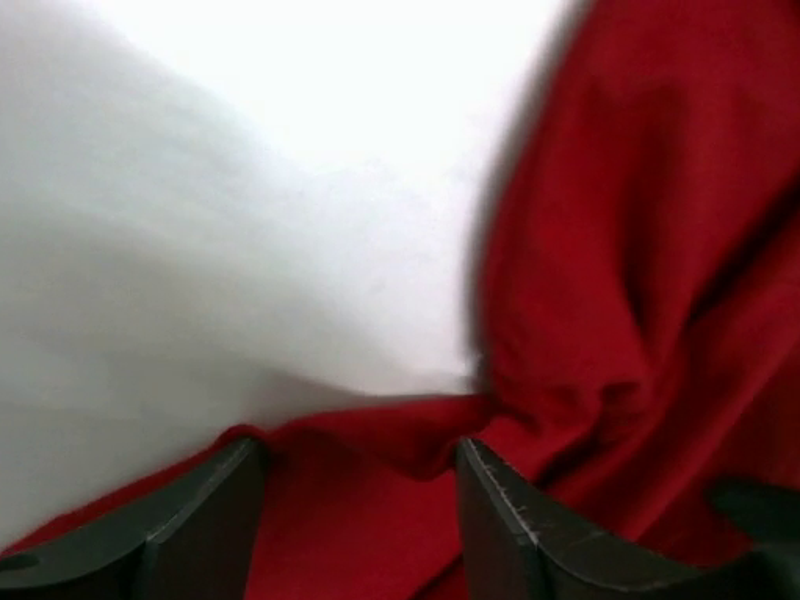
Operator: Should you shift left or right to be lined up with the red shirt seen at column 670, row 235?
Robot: right
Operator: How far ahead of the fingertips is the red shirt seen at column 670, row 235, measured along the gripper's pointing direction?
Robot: About 3.9 cm, forward only.
